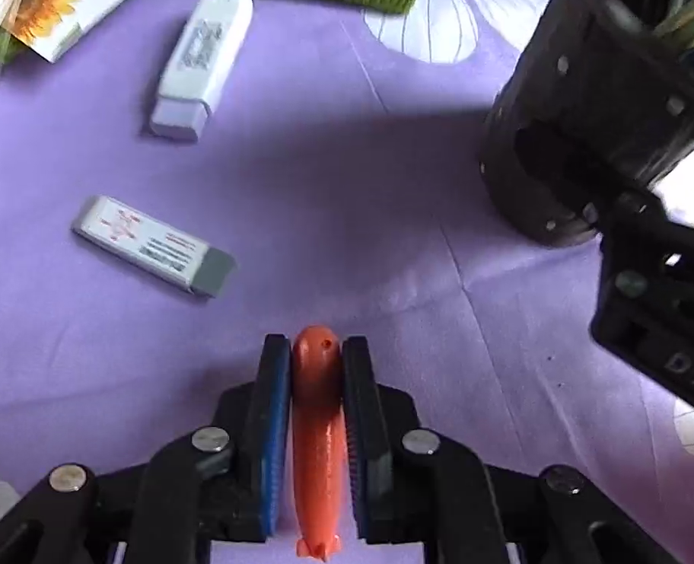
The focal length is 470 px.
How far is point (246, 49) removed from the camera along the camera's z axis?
187 millimetres

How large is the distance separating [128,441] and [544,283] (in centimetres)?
15.5

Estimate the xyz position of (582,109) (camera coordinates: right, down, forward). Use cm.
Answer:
(6.5, -4.5, 11.0)

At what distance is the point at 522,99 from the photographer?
0.14 m

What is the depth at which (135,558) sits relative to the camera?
5.0 cm

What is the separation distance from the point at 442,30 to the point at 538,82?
0.11 metres

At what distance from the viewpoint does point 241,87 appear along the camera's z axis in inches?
7.07

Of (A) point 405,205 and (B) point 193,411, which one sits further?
(A) point 405,205

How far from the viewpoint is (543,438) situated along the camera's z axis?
0.482ft

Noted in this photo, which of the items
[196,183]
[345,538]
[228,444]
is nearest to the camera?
[228,444]

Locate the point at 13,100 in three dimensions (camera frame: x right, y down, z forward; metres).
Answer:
(-0.157, -0.082, 0.166)

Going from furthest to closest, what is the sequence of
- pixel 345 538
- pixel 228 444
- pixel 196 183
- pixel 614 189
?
pixel 196 183 > pixel 345 538 > pixel 614 189 > pixel 228 444

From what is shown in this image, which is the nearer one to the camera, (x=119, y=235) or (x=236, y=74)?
(x=119, y=235)

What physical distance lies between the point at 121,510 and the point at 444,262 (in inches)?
5.13

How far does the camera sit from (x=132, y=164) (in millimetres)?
162

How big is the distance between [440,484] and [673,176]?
21.3 centimetres

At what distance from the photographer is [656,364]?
85 millimetres

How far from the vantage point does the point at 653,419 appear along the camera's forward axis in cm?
15.2

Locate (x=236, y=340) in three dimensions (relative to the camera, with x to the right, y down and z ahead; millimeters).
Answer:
(-35, 19, 146)

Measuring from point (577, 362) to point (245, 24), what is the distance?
0.639 ft

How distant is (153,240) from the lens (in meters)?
0.14

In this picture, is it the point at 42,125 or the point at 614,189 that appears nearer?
the point at 614,189

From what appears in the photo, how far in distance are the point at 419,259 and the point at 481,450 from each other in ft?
0.23
